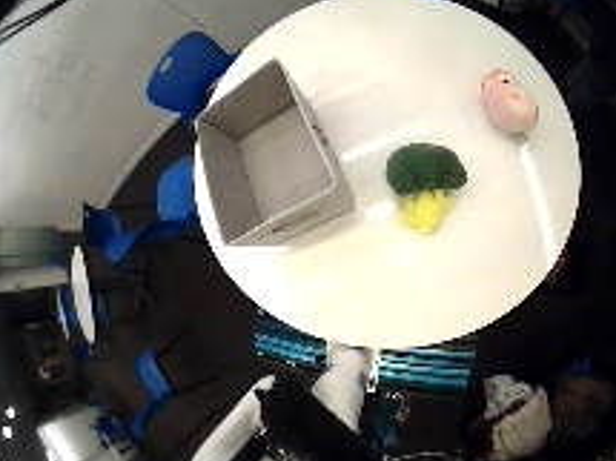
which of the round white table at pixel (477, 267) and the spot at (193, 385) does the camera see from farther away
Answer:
The spot at (193, 385) lies farther out.
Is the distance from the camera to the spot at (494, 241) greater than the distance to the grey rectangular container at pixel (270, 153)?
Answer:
no
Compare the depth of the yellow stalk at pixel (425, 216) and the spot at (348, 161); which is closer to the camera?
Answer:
The closer one is the yellow stalk at pixel (425, 216).
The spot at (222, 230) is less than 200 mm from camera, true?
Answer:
no
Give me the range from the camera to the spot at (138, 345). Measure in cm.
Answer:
The spot at (138, 345) sits about 211.9 cm away.
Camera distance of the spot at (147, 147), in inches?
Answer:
88.6 in.
